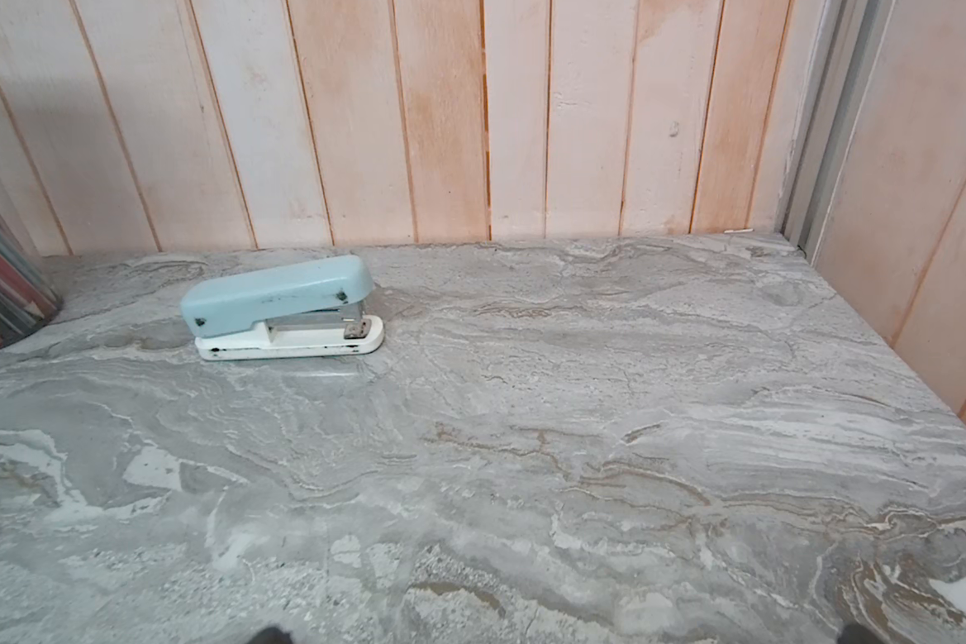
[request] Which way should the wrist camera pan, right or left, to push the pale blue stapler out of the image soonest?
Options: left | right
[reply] right
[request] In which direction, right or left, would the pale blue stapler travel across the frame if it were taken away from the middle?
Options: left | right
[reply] left
